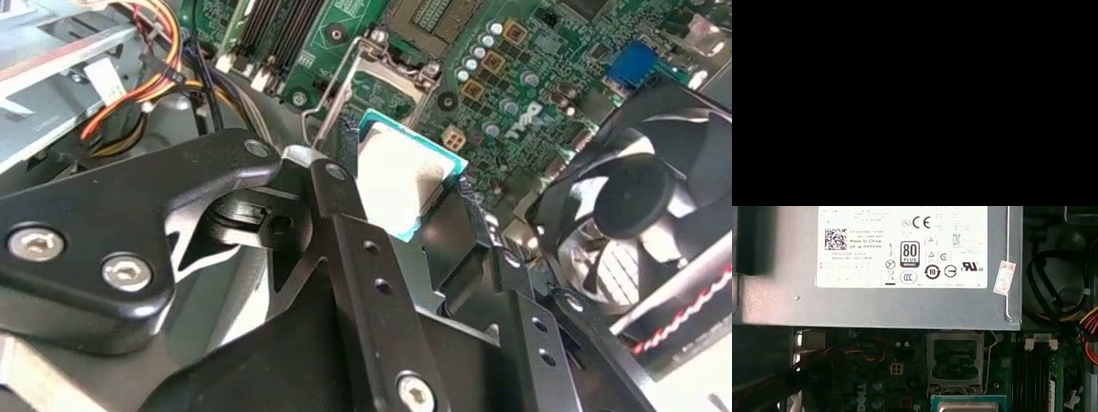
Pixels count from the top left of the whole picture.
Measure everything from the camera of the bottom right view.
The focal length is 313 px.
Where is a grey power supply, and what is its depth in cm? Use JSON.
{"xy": [880, 237], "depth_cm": 14.2}
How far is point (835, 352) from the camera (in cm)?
27.0
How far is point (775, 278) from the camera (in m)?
0.140
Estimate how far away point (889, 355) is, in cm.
27.8
